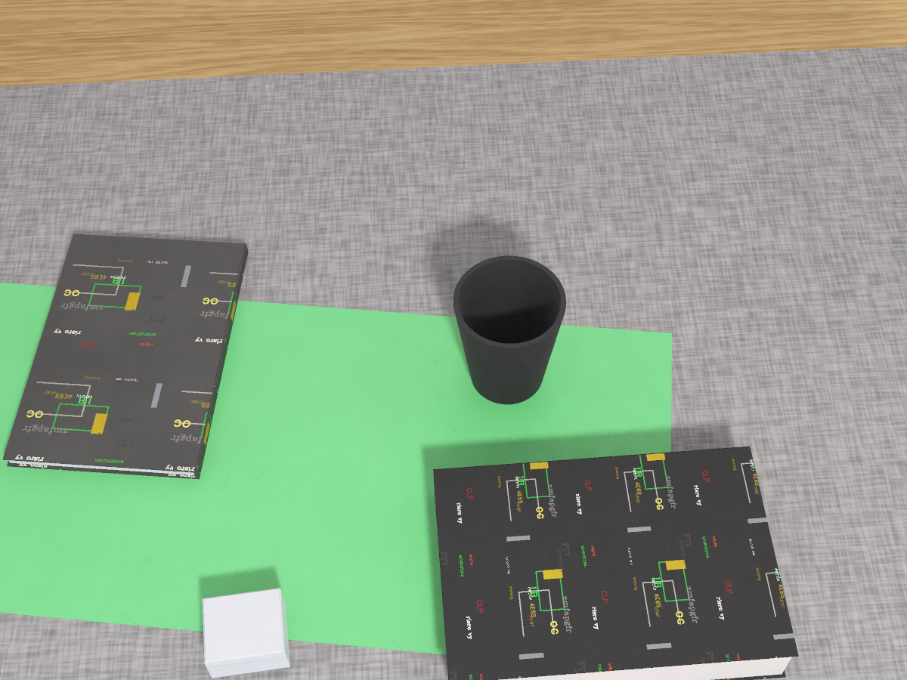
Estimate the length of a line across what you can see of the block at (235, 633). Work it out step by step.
Physical span ~ 4.4 cm
Edge pixels: (203, 638), (286, 627)
Apparent span = sqrt((286 - 203)**2 + (638 - 627)**2) = 84 px
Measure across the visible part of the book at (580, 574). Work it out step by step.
Physical span ~ 18.2 cm
Edge pixels: (441, 585), (776, 561)
Apparent span = sqrt((776 - 441)**2 + (585 - 561)**2) = 336 px
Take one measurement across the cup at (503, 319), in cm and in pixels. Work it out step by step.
Physical span ~ 9.0 cm
Edge pixels: (479, 393), (524, 257)
Apparent span = sqrt((524 - 479)**2 + (393 - 257)**2) = 143 px
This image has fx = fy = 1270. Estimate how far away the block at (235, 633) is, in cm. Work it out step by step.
Depth = focal length * physical span / apparent span = 1270 * 4.4 / 84 = 66.5 cm
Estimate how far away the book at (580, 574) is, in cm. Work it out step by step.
Depth = focal length * physical span / apparent span = 1270 * 18.2 / 336 = 68.8 cm
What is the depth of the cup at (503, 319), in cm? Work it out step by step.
Depth = focal length * physical span / apparent span = 1270 * 9.0 / 143 = 79.9 cm
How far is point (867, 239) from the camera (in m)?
0.85
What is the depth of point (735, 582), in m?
0.68
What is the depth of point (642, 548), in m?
0.69
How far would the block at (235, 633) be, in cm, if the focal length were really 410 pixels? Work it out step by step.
Depth = focal length * physical span / apparent span = 410 * 4.4 / 84 = 21.5 cm
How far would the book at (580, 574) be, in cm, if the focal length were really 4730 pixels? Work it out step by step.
Depth = focal length * physical span / apparent span = 4730 * 18.2 / 336 = 256.2 cm
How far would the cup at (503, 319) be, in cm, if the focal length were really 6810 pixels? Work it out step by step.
Depth = focal length * physical span / apparent span = 6810 * 9.0 / 143 = 428.6 cm
